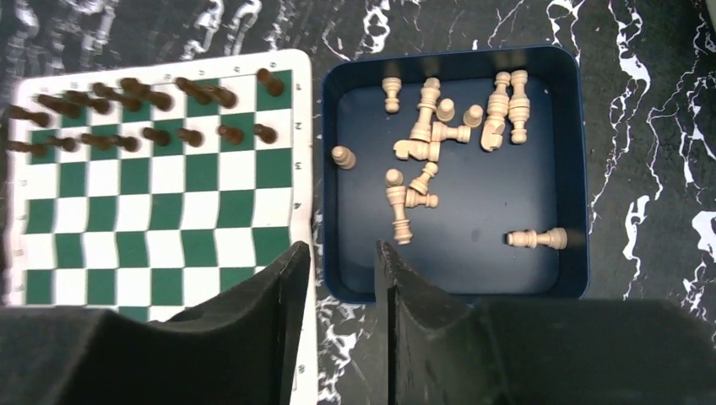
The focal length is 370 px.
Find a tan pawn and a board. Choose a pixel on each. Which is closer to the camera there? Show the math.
Tan pawn: at (419, 185), depth ≈ 30.3 cm
Board: at (145, 227), depth ≈ 35.8 cm
Compare the depths: 30.3 < 35.8
Closer to the camera: tan pawn
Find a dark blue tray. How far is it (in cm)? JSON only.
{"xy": [513, 189], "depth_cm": 30.3}
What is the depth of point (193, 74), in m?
0.36
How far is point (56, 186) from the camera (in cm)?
37.9
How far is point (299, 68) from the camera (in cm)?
34.2
